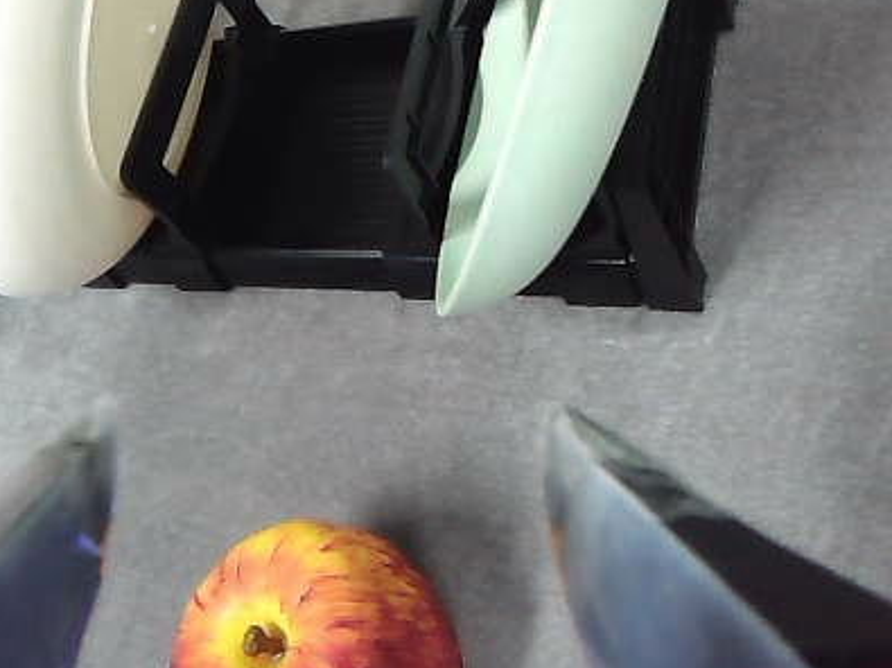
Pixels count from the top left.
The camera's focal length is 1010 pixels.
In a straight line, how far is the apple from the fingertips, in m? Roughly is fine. ~0.14 m
